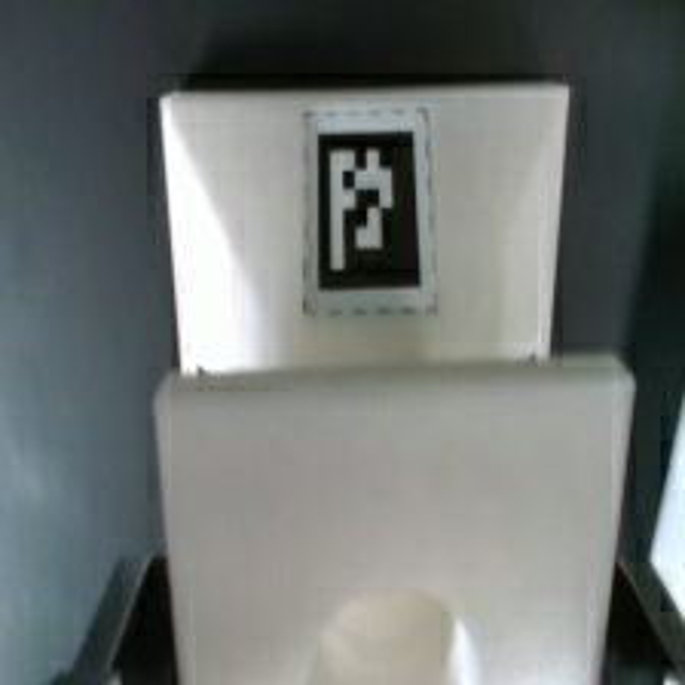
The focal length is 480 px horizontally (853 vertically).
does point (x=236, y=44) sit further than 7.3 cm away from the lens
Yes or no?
Yes

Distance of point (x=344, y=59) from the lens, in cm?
11.3 cm or so.

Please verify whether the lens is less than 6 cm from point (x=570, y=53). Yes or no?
No

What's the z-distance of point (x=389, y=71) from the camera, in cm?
11.3 cm or so.

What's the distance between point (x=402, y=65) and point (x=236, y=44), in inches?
~1.5 in

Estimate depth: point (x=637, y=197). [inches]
Maybe 4.9 in.

